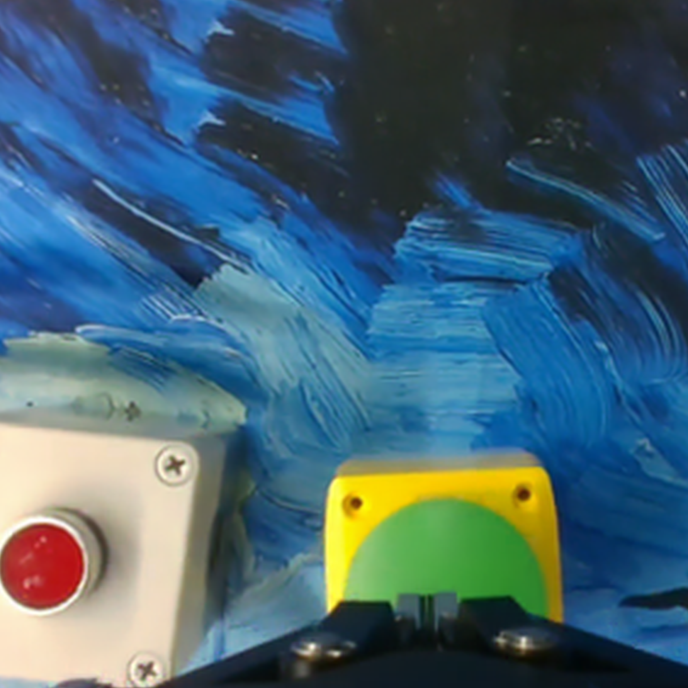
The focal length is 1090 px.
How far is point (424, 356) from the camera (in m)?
0.405
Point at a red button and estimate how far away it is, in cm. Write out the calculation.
Location: (52, 555)
Opposite edges: (3, 586), (94, 540)
Size in pixels = √((94 - 3)² + (586 - 540)²) = 102 px
Physical size ≈ 2.8 cm
Distance = focal length · physical size / size in pixels = 1090 · 2.8 / 102 = 29.9 cm
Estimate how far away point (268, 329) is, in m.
0.403
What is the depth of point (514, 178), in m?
0.408
